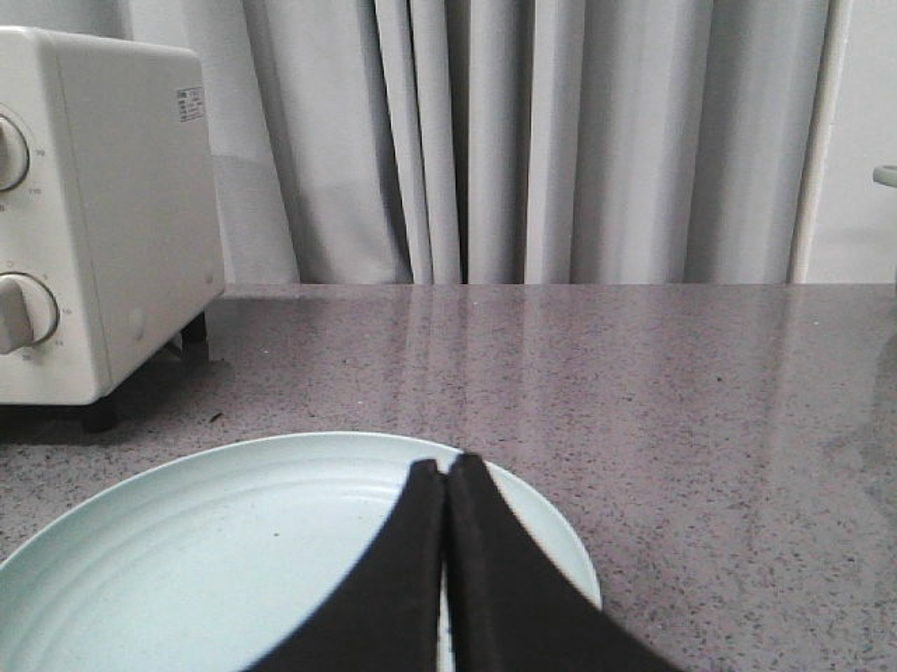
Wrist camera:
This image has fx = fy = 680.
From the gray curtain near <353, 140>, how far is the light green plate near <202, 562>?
0.465 m
